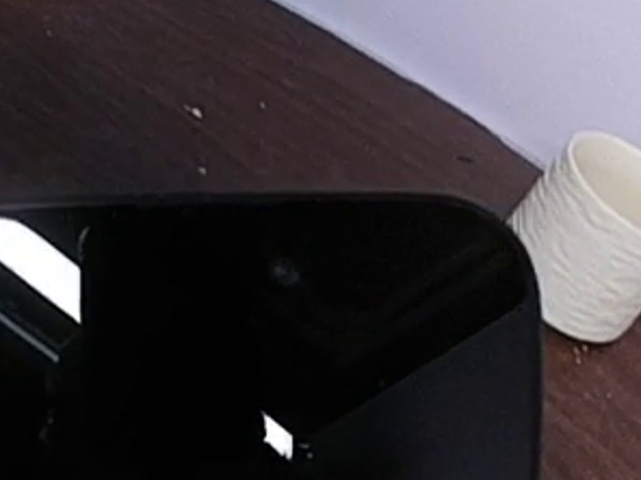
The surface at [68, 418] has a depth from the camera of 6 centimetres.
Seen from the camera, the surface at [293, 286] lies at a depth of 7 centimetres.
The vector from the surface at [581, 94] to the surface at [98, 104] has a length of 35 centimetres.
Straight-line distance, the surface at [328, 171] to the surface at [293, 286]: 38 centimetres.
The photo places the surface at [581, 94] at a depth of 53 centimetres.
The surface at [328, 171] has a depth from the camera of 45 centimetres.
